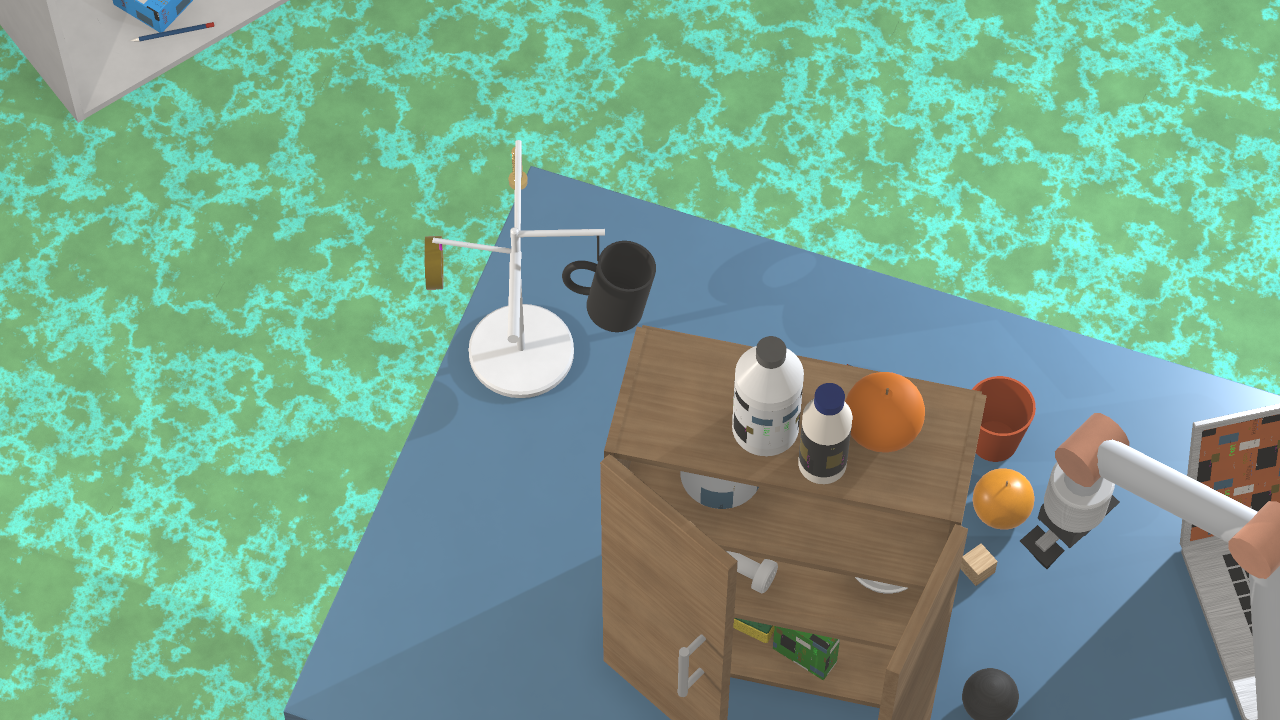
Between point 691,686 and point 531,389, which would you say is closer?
point 691,686

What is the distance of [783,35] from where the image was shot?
5.02 meters

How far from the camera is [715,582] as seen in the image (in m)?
3.33

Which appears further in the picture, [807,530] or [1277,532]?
[807,530]

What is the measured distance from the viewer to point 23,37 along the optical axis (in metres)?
4.93

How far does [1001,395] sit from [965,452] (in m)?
0.54

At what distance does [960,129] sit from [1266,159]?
1.513 feet

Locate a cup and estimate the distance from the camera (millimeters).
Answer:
(1003,417), 3907 millimeters

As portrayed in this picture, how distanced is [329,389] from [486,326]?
2.579ft

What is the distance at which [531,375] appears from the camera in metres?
3.94

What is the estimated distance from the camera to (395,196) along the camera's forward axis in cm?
487.1

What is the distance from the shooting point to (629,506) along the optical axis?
336.2 centimetres

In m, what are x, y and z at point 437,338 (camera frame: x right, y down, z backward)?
(-0.295, -0.031, -4.749)

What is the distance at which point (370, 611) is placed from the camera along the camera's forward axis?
3792 millimetres

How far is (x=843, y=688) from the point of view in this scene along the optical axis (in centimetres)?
373.3

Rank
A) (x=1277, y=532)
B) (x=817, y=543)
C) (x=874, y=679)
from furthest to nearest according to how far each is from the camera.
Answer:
(x=874, y=679)
(x=817, y=543)
(x=1277, y=532)

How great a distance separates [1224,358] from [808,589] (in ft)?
4.34

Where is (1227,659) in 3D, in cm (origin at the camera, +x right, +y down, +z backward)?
(67.6, 34.5, -375.2)

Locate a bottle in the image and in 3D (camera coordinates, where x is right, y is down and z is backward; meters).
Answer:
(825, 435), at (0.184, 0.075, -3.239)
